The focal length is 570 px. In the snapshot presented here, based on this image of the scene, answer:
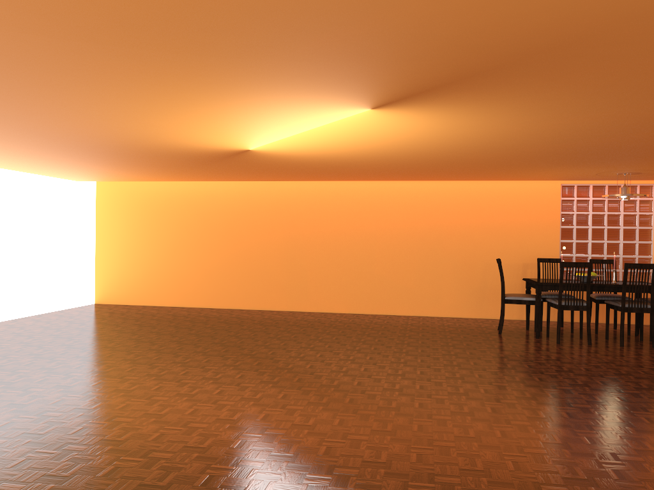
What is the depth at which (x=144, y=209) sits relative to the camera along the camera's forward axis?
8.00 m

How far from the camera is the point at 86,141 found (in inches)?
174

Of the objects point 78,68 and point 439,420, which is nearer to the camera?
point 78,68

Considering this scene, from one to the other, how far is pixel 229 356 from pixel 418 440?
7.49 feet

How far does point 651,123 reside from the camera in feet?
11.2

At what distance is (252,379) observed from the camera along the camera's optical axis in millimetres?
3943

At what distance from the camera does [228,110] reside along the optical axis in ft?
10.6

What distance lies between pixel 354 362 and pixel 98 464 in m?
2.41

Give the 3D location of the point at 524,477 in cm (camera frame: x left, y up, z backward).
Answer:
(-82, -97, -237)

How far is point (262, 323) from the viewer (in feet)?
21.3

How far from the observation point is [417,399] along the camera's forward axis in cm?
352

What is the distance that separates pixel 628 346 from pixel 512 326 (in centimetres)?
134

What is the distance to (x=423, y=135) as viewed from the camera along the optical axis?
3930mm

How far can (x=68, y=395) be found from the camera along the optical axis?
348cm

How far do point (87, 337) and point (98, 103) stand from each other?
9.95 ft

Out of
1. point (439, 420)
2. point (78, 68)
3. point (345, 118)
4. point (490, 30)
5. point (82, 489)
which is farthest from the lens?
point (345, 118)

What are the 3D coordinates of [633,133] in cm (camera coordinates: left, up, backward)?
(-203, 74, -374)

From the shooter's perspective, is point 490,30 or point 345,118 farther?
point 345,118

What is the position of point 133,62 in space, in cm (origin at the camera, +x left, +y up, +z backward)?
(81, 77, -237)

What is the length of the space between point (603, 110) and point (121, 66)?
8.17ft

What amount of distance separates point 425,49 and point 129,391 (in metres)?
2.73

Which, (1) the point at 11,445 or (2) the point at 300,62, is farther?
(1) the point at 11,445

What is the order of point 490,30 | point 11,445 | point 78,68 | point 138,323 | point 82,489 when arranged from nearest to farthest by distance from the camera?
point 490,30
point 82,489
point 78,68
point 11,445
point 138,323
